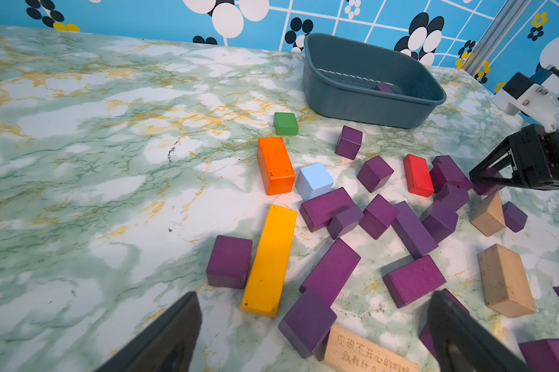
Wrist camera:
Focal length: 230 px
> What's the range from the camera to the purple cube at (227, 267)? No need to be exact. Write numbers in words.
Eighteen centimetres
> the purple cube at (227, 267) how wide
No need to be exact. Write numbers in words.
Three centimetres
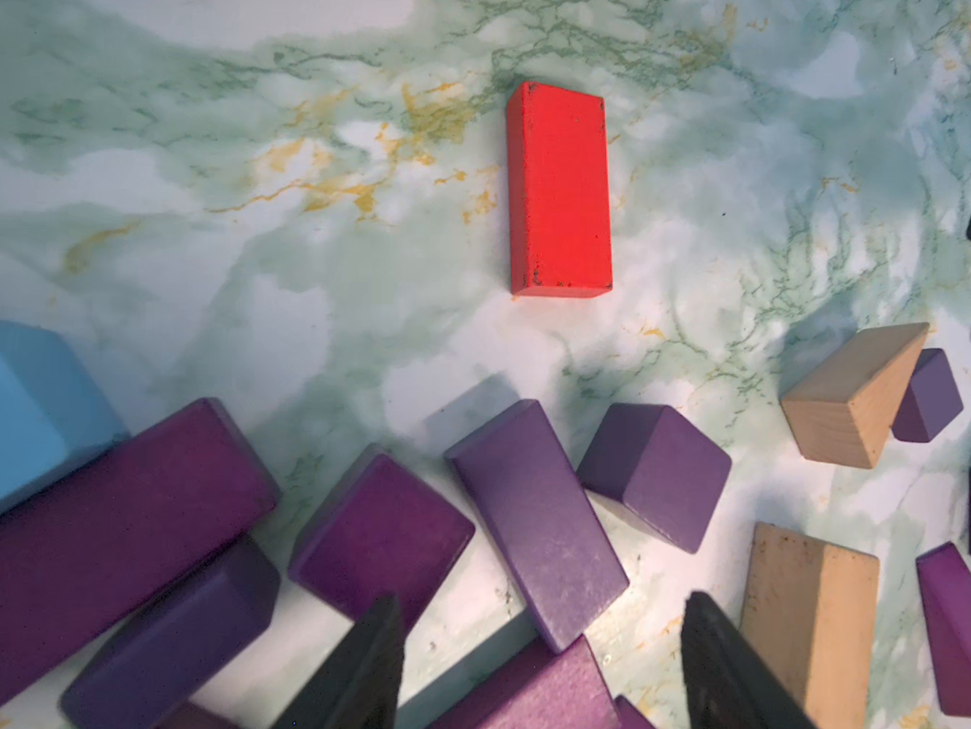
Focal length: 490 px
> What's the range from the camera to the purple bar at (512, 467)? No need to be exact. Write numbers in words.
Fourteen centimetres
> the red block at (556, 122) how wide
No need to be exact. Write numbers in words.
Three centimetres
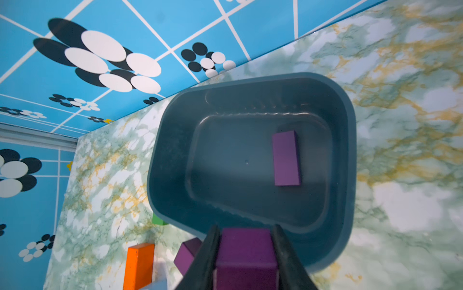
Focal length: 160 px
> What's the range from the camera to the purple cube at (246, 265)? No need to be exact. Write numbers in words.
Seven centimetres
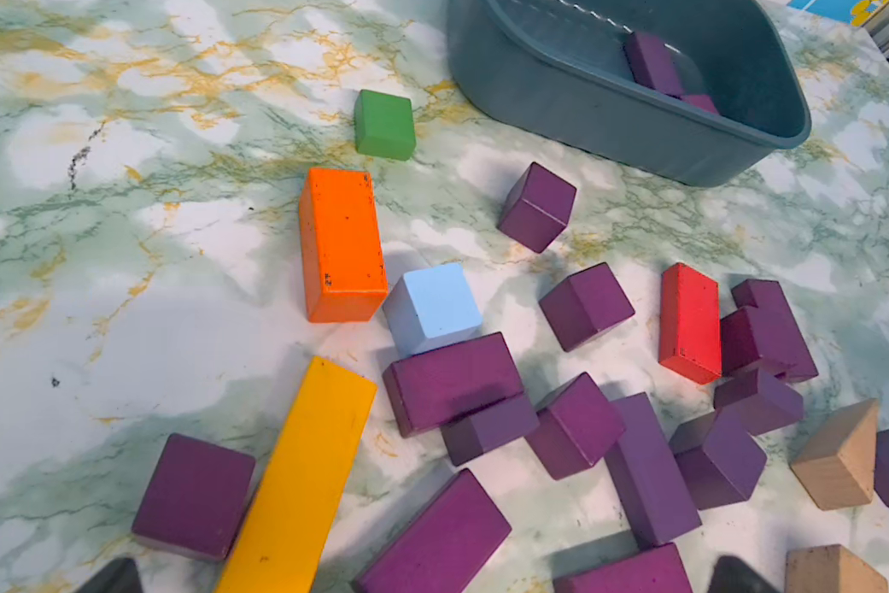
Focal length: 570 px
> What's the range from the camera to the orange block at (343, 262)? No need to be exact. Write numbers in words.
Twenty-four centimetres
